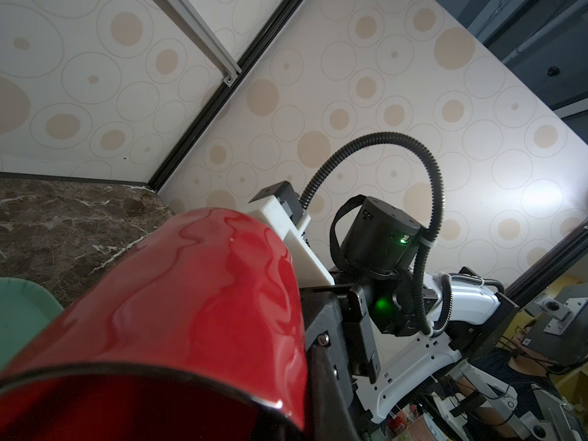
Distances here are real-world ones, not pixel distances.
The distance of the spot at (343, 50) from the spot at (15, 64) is about 710 mm.
The distance from the camera to the spot at (550, 171) is 662 mm.
In the real scene, the spot at (550, 171) and the spot at (305, 316) are separated by 881 mm, point to point.
